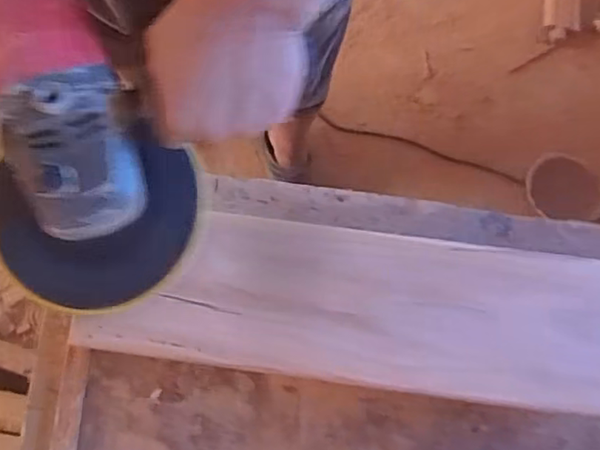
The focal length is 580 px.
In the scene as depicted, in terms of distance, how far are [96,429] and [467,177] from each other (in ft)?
3.560

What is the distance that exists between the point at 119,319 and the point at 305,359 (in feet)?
0.465

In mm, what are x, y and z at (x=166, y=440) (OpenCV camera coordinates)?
(-125, 194, 532)

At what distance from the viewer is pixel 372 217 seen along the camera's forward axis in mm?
613

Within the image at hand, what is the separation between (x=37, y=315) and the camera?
1178mm

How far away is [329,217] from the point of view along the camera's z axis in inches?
23.90

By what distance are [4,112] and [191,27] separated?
126 millimetres

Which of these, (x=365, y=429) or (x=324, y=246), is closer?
(x=324, y=246)

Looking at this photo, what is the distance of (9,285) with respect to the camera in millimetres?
1141

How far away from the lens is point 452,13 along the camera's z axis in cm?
150.6

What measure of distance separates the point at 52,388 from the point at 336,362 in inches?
10.36

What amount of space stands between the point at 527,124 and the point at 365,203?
0.986m

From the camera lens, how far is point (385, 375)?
457 millimetres

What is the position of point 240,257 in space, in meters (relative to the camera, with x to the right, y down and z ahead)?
(-0.050, 0.025, 0.453)

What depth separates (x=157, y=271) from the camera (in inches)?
16.73

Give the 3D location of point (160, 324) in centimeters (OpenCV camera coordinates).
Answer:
(-10.6, 7.4, 42.6)

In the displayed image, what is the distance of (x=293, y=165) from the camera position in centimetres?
122.6

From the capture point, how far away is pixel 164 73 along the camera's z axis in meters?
0.344

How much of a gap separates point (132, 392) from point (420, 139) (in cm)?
103.3
